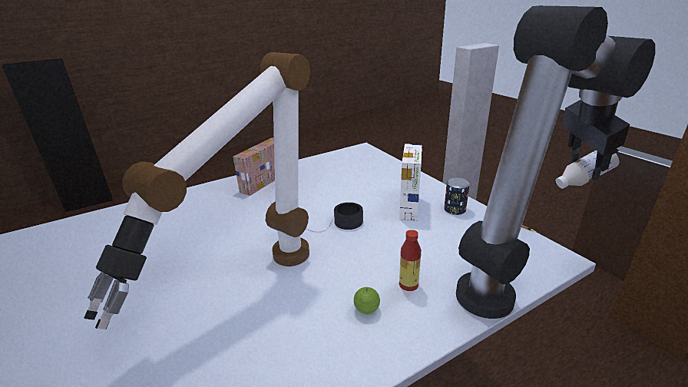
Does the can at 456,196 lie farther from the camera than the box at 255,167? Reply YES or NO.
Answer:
NO
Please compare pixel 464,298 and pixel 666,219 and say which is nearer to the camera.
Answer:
pixel 464,298
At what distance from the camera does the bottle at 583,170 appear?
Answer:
0.965 m
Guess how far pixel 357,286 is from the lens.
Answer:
1.018 m
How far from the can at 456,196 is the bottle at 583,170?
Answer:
0.391 m
